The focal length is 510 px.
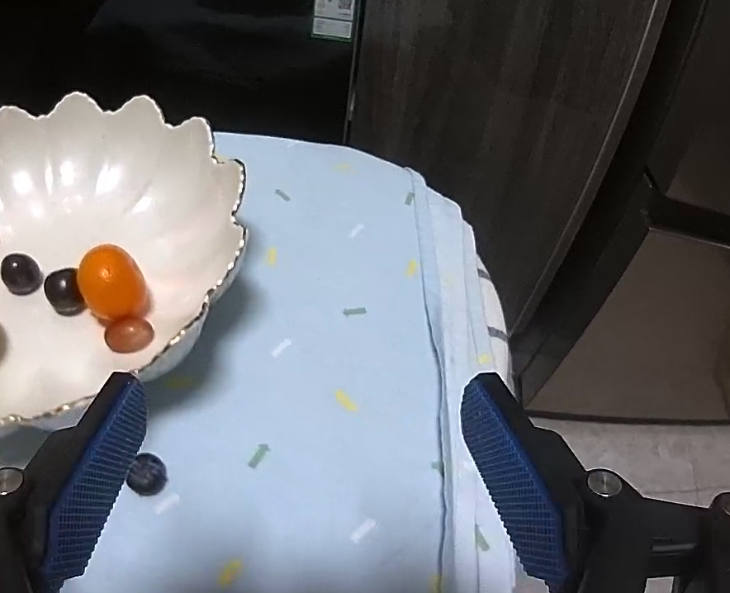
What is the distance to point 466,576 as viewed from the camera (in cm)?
21.6

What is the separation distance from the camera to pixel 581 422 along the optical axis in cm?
83.8

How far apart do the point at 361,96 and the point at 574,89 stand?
24.9 cm

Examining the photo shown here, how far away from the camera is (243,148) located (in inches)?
16.42

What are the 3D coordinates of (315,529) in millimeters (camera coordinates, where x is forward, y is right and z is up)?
(227, -21, -113)

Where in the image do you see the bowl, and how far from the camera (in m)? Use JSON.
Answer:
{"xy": [99, 173], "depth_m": 0.345}

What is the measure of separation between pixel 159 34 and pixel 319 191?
1.049 ft

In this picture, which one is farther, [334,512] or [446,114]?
[446,114]

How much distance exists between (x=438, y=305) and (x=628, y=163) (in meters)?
0.384

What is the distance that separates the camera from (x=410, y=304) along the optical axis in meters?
0.326

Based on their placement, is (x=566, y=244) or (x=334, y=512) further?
(x=566, y=244)

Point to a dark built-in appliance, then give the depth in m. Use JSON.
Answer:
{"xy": [155, 23], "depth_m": 0.489}

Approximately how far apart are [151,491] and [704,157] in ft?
1.854

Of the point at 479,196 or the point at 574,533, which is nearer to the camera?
the point at 574,533

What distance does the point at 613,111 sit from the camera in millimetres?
524

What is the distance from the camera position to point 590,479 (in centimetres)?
8.1

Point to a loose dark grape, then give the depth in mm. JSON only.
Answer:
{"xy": [149, 472], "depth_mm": 224}

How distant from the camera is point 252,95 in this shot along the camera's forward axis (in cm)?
56.0

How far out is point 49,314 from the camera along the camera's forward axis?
0.909ft

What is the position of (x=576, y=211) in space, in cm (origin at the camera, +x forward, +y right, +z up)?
(64.0, 28.8, 10.7)
